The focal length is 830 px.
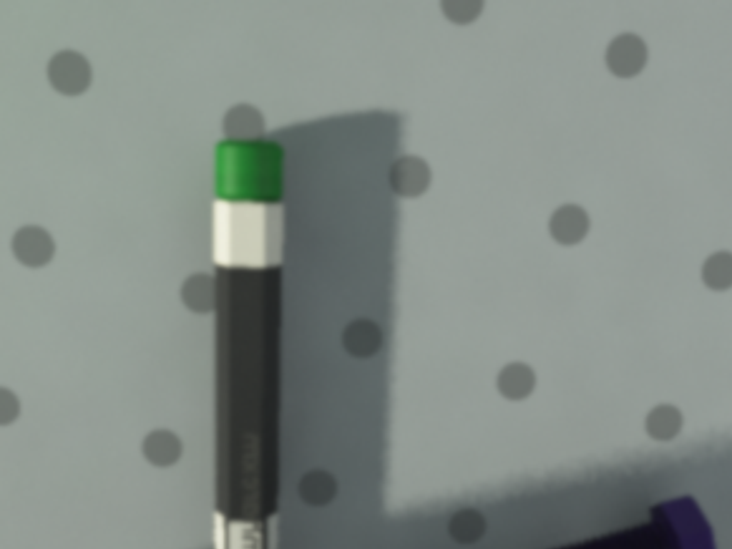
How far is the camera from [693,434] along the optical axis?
0.464ft

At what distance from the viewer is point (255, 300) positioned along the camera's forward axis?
12.5cm

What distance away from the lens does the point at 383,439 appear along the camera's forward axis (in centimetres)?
13.8

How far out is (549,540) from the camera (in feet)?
0.47

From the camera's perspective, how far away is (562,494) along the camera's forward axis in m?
0.14

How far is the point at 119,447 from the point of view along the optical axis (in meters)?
0.14
